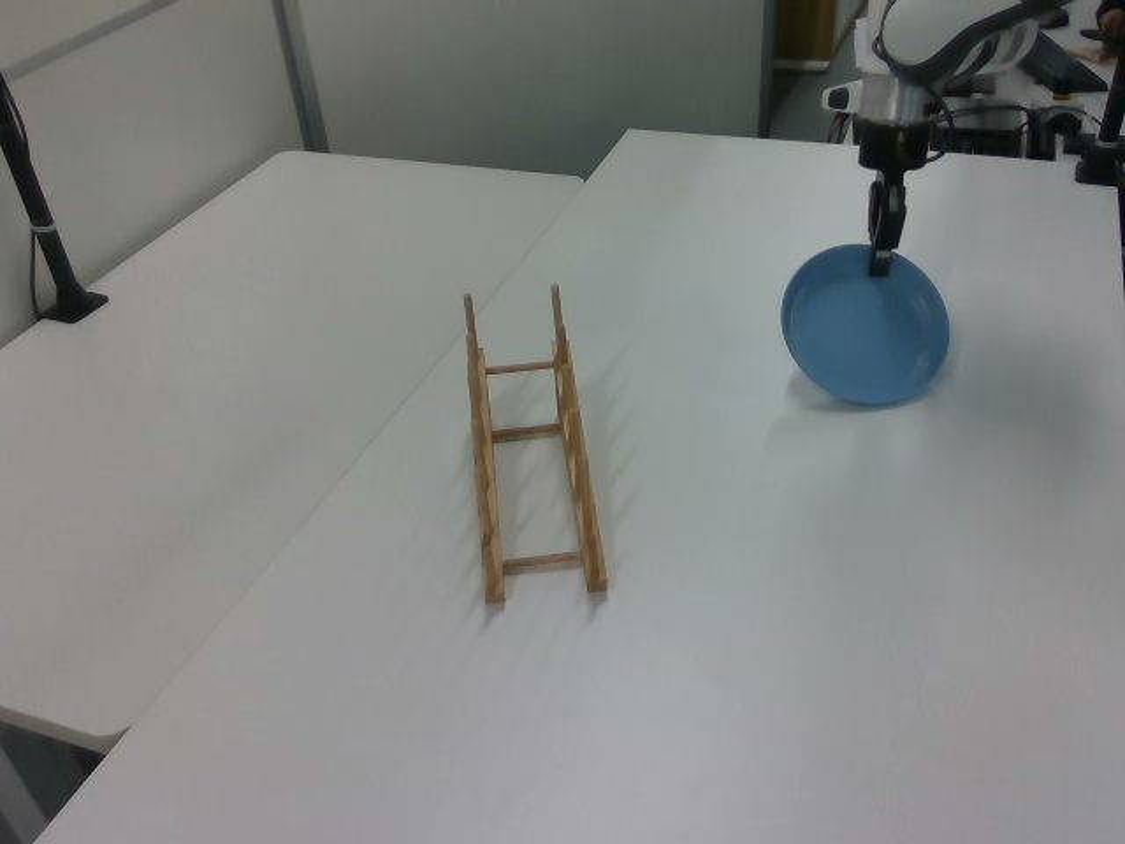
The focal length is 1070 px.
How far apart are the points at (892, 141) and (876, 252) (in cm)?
13.5
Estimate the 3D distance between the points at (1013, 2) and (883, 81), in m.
0.204
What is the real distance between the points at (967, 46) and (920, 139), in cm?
18.1
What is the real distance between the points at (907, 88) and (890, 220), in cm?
14.1
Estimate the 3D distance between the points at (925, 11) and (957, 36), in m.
0.039
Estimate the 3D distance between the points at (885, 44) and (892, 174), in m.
0.177
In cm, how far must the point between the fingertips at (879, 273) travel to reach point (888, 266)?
2.3
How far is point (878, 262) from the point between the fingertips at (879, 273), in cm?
2.6
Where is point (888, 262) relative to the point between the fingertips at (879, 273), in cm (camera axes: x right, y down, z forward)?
0.3, -0.9, -2.4
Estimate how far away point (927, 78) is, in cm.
104.8
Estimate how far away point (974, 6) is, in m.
0.987
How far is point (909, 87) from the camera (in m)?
1.152
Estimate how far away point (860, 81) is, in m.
1.192
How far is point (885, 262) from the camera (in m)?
1.258
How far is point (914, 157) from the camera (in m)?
1.191
